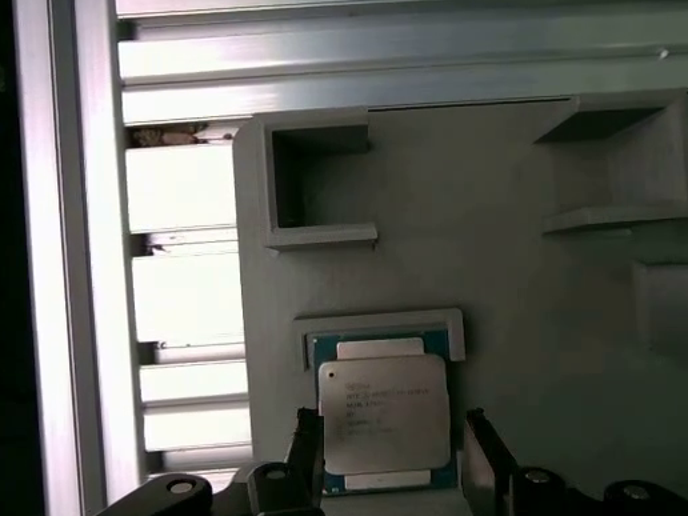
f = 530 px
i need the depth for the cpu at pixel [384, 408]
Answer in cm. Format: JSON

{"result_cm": 17.1}

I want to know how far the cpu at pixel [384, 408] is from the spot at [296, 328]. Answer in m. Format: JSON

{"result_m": 0.039}

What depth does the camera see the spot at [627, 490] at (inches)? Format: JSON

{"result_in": 3.8}

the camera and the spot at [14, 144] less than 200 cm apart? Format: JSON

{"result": true}

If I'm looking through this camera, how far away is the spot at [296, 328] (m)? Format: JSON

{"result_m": 0.177}

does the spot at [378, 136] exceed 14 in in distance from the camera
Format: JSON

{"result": false}

